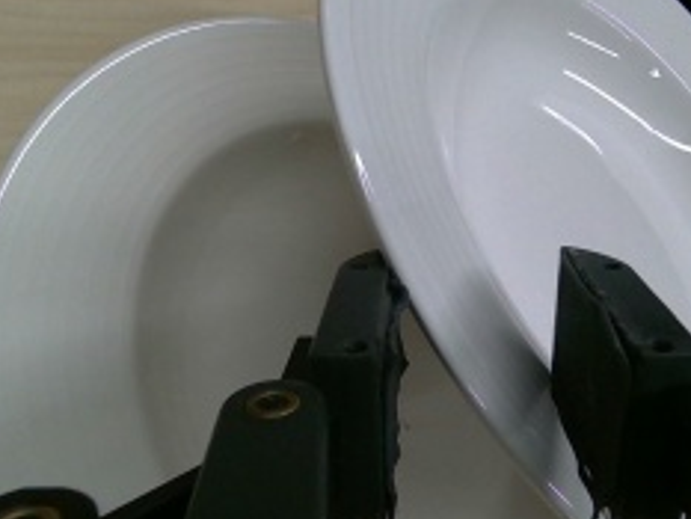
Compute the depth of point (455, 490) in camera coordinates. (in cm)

Around 18.1 cm.

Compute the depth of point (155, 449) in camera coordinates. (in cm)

Around 13.5 cm.

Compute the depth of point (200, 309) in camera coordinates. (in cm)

Around 16.1 cm.

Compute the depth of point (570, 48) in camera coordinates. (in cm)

Around 19.1 cm.

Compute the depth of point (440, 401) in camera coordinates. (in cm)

Around 19.1 cm.

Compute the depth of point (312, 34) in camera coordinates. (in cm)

Around 19.3 cm.

